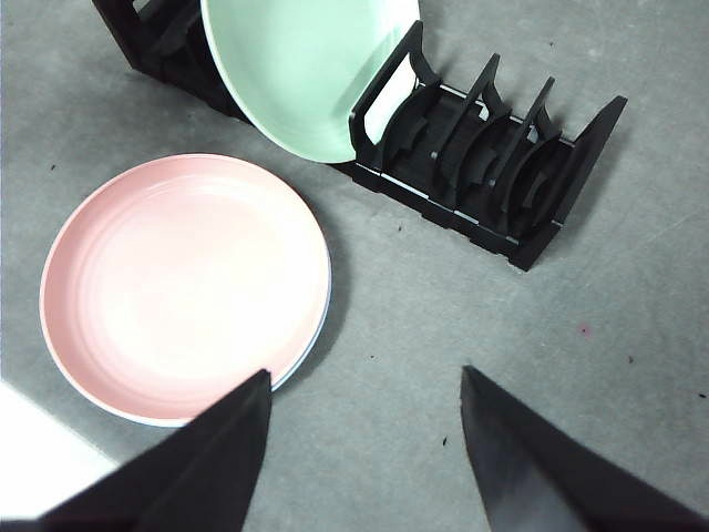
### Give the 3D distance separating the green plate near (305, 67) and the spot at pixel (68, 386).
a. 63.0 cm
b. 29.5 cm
b.

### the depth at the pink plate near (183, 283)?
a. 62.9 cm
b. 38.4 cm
b.

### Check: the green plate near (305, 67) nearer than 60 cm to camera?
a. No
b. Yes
b.

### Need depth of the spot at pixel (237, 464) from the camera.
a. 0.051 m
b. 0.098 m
b.

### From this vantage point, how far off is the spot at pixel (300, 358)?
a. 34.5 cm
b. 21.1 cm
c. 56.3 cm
a.

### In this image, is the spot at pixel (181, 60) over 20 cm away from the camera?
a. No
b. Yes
b.

